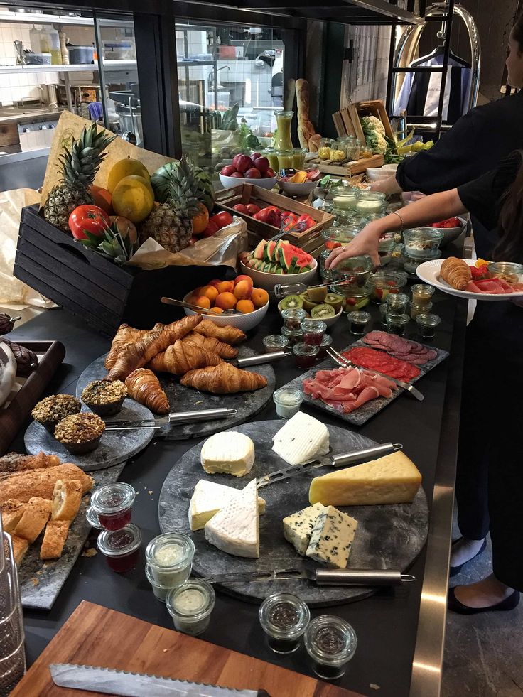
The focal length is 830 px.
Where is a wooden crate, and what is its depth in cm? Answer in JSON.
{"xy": [99, 278], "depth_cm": 172.1}
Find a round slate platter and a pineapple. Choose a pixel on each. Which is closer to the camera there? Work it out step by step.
Round slate platter: at (286, 499), depth ≈ 132.1 cm
Pineapple: at (76, 175), depth ≈ 176.4 cm
Compare the depths: 132.1 < 176.4
Closer to the camera: round slate platter
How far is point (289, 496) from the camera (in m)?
1.329
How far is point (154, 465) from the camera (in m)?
1.401
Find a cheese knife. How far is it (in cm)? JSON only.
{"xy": [328, 462], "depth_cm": 137.7}
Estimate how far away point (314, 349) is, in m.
1.692
